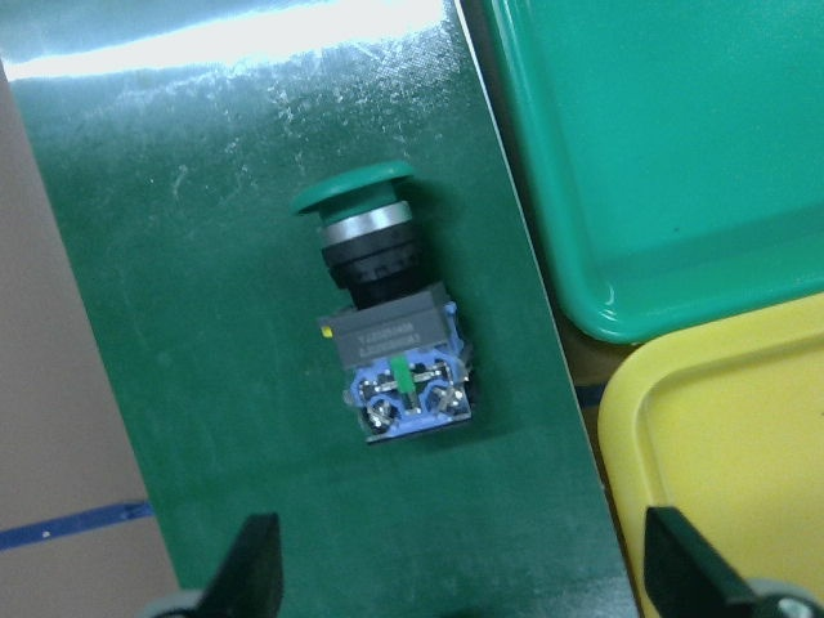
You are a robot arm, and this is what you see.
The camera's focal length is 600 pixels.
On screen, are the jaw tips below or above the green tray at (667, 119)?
The jaw tips appear below the green tray at (667, 119) in the image.
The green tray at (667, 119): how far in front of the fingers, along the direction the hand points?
95 mm or so.
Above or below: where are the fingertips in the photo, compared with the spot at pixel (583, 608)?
In the photo, the fingertips are above the spot at pixel (583, 608).
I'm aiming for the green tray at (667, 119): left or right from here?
right
